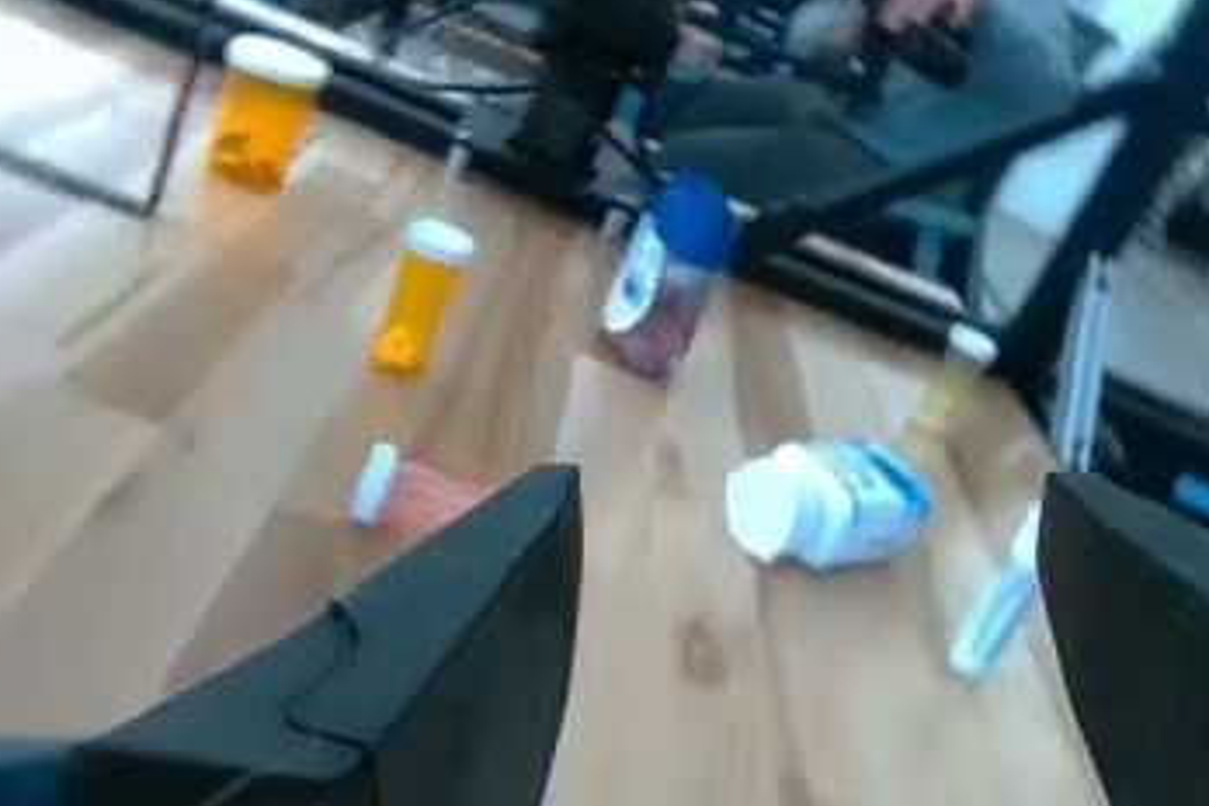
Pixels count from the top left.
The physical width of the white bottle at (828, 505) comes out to 2.1 in.
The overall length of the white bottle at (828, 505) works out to 3.5 in.
